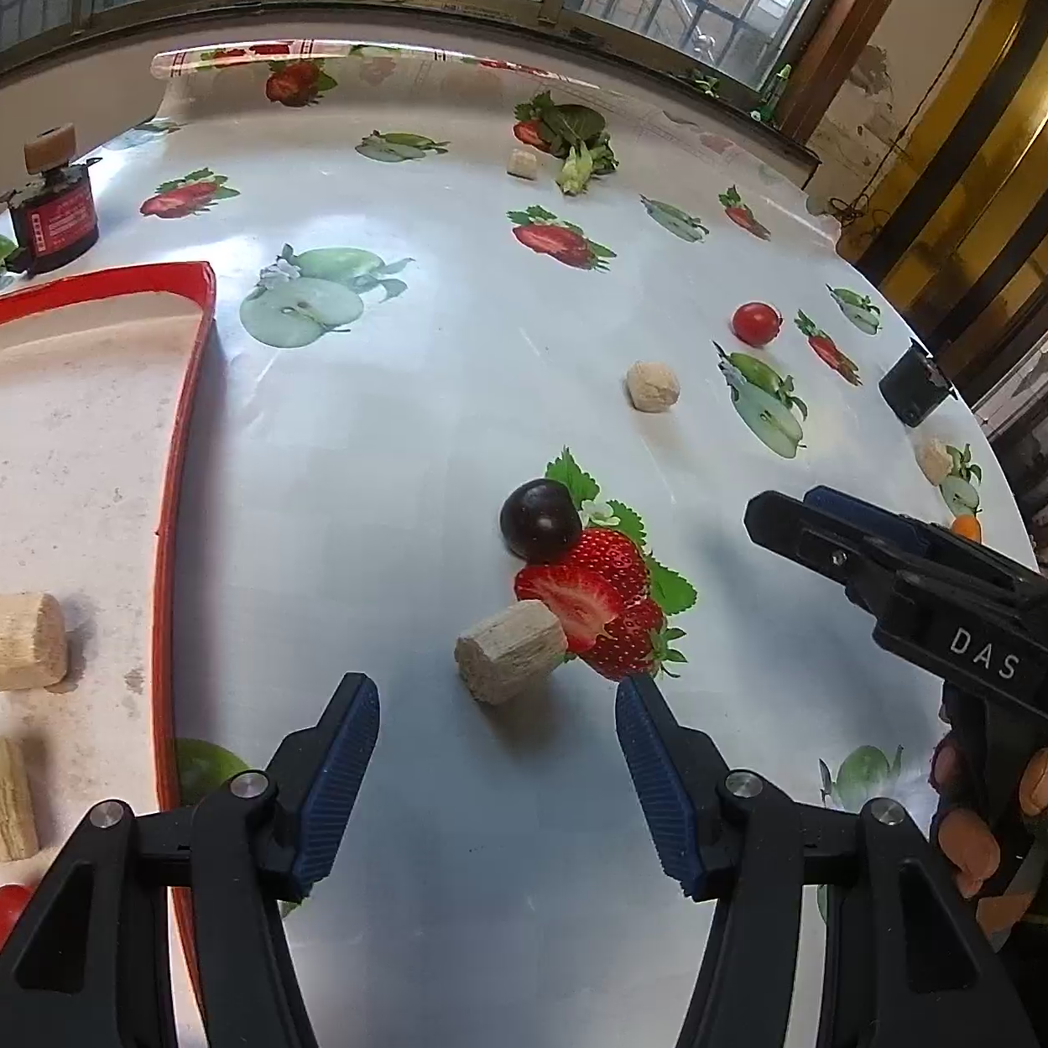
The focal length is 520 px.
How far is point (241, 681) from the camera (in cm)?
13.7
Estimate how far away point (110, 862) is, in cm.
5.1
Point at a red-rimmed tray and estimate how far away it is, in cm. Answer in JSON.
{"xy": [60, 448], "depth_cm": 14.7}
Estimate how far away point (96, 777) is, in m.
0.107
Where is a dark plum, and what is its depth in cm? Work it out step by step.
Location: (541, 521)
Edges: (522, 485), (556, 561)
Size in the image = sqrt((556 - 522)^2 + (561 - 485)^2) = 83 px
Real size ≈ 2.8 cm
Distance = focal length * real size / size in the image = 520 * 2.8 / 83 = 17.5 cm
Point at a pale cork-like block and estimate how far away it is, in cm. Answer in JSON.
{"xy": [510, 651], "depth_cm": 14.1}
